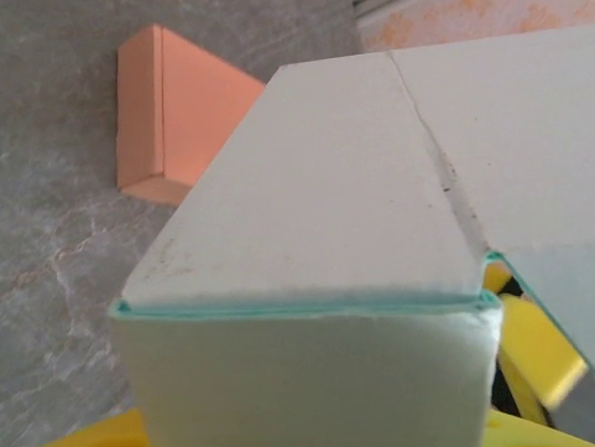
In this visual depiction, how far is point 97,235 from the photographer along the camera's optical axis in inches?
11.86

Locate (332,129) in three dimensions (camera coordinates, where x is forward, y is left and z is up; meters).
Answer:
(0.088, -0.006, 0.017)

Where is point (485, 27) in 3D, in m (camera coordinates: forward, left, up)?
(0.652, -0.255, 0.265)

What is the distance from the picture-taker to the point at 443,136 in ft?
0.264

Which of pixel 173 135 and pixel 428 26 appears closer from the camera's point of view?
pixel 173 135

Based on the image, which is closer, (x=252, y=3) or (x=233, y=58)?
(x=233, y=58)

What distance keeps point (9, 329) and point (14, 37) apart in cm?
16.4

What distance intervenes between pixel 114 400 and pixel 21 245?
103 millimetres

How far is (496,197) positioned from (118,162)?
0.969ft

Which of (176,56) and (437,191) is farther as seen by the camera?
(176,56)

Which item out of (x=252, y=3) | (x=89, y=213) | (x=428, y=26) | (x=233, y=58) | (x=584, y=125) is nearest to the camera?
(x=584, y=125)

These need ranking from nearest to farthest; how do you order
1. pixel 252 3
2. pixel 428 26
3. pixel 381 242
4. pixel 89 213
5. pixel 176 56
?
pixel 381 242, pixel 89 213, pixel 176 56, pixel 252 3, pixel 428 26

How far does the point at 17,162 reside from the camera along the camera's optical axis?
0.893 feet

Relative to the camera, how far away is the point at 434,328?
0.156ft

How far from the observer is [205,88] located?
1.128 feet

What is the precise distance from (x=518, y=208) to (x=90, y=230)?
0.282 meters

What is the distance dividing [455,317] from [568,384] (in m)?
0.159

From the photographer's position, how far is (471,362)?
4.8 cm

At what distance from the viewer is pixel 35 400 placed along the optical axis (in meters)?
0.253

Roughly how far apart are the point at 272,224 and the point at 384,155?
0.024 m

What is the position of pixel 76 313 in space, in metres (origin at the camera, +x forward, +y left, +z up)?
(0.281, 0.126, -0.052)

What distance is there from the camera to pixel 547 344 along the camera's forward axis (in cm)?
17.6

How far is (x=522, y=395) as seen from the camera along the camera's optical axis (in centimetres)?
18.6
